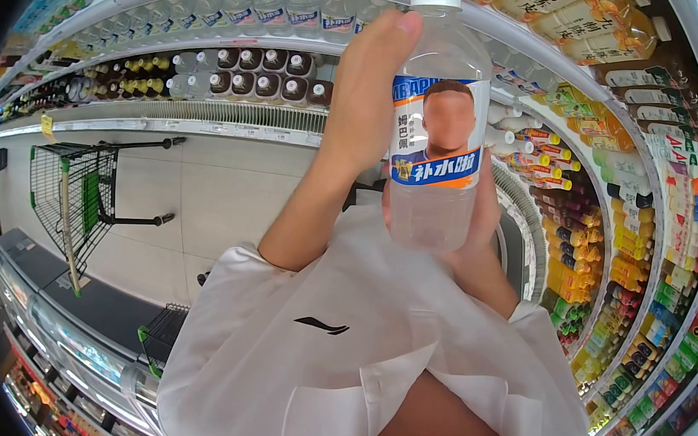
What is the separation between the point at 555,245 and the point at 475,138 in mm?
1350

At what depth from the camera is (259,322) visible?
199 mm

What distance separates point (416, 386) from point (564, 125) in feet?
2.65

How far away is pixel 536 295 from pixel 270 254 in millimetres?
1611

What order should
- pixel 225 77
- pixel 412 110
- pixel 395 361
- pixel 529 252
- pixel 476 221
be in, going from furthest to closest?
1. pixel 529 252
2. pixel 225 77
3. pixel 476 221
4. pixel 395 361
5. pixel 412 110

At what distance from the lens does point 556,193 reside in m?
0.82

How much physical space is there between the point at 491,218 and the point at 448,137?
9.7cm

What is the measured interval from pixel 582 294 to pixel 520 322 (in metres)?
1.25

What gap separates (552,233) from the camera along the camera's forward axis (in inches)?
40.36

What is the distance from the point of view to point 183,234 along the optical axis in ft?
4.69

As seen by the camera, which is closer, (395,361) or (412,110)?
(412,110)

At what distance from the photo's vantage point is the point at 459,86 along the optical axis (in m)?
0.12

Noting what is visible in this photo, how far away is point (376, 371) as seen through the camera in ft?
0.52

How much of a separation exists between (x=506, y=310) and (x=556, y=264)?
1.21 m

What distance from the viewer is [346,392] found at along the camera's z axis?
0.14 meters

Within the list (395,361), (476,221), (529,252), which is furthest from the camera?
(529,252)

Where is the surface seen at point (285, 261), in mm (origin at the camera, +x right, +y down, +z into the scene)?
(-72, 49, 291)

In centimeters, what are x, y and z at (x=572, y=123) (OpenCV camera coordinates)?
(65.7, -27.9, 52.7)

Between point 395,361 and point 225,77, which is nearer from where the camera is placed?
point 395,361

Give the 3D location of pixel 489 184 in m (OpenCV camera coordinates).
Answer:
(0.106, -0.025, 0.177)

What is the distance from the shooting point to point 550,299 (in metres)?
1.19

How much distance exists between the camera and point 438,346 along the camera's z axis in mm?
216
